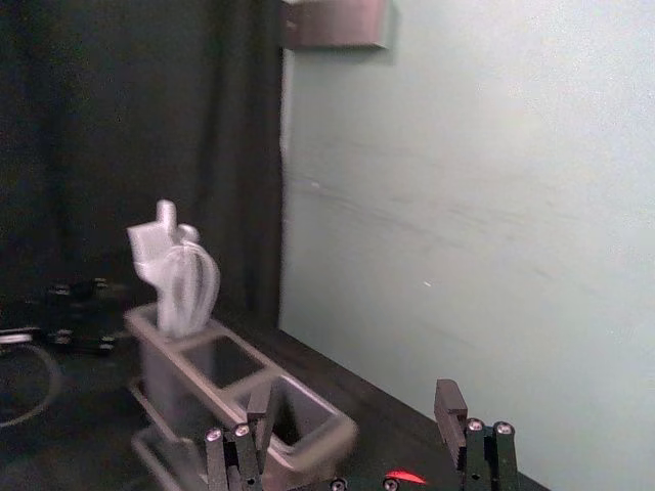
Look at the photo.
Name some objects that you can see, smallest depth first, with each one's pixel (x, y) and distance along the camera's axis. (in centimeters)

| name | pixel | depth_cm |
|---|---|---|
| gray plastic organizer | [192, 385] | 29.9 |
| white charger with cable | [168, 256] | 33.4 |
| metal wall box | [306, 24] | 84.0 |

